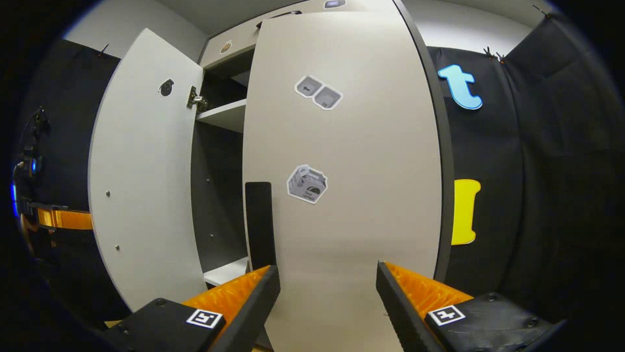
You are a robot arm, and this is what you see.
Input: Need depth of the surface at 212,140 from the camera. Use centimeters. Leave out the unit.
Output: 51.6
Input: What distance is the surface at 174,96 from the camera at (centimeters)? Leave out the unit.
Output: 37.6
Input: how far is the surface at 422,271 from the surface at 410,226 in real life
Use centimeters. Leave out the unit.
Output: 7.7
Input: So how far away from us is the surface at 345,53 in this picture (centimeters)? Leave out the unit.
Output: 26.9
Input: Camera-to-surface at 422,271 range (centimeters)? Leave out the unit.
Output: 22.0
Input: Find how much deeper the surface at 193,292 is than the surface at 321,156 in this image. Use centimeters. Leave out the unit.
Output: 9.0
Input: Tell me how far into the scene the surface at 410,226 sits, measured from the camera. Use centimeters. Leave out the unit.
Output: 23.0
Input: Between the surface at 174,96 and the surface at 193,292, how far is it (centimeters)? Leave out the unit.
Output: 52.8
